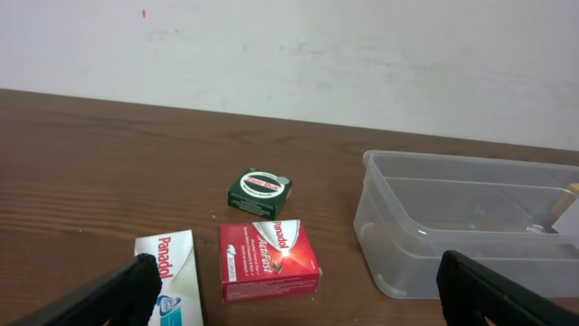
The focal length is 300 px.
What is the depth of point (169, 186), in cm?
38.4
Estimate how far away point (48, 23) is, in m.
0.506
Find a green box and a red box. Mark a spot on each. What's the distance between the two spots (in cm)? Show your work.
Green box: at (258, 194), depth ~ 35.7 cm
Red box: at (270, 268), depth ~ 26.1 cm
Offset in the image plane ~ 6.0 cm
Depth offset = 35.7 - 26.1 = 9.6 cm
Total distance = sqrt(offset in the image plane**2 + depth offset**2) = sqrt(6.0**2 + 9.6**2) = 11.3 cm
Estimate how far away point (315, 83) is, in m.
0.584
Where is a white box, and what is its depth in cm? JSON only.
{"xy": [177, 307], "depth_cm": 22.1}
